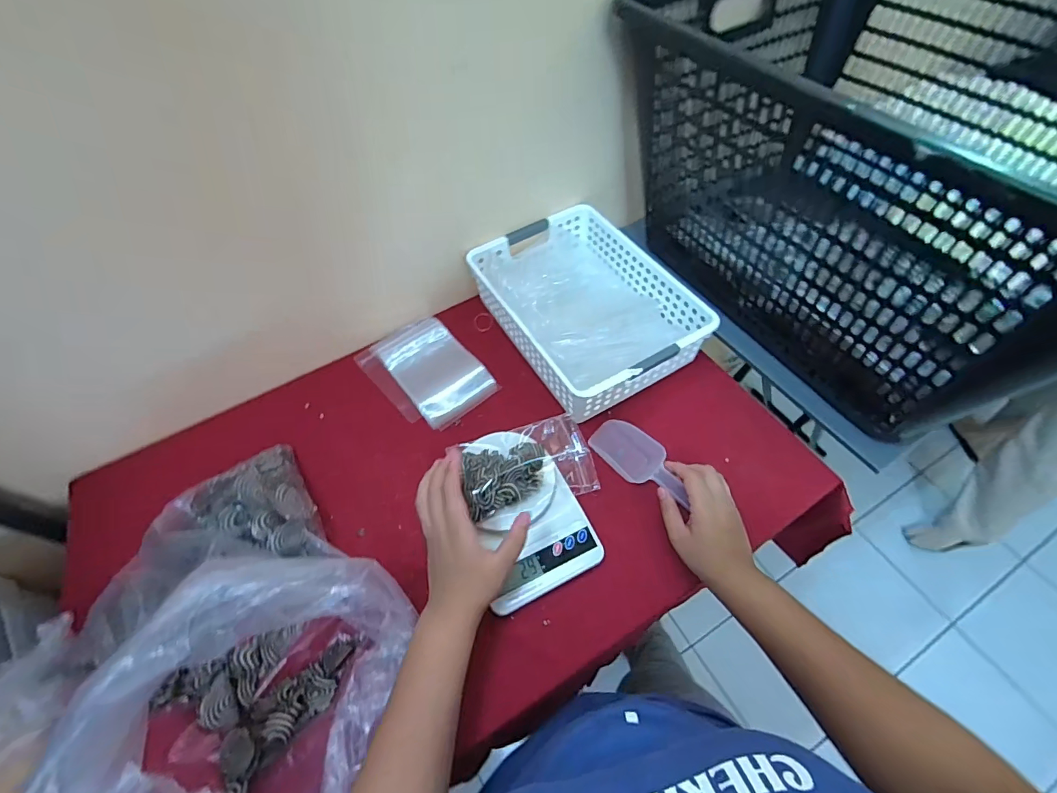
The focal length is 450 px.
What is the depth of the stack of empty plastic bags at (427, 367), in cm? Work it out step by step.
Edge pixels: (391, 334), (464, 415)
Actual size ≈ 15.0 cm
Size in pixels = √((464 − 391)² + (415 − 334)²) = 109 px
Distance from the camera = focal length × actual size / size in pixels = 450 × 15.0 / 109 = 61.9 cm
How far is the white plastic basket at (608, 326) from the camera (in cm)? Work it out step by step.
Edge pixels: (528, 224), (650, 386)
Actual size ≈ 27.8 cm
Size in pixels = √((650 − 528)² + (386 − 224)²) = 203 px
Distance from the camera = focal length × actual size / size in pixels = 450 × 27.8 / 203 = 61.6 cm
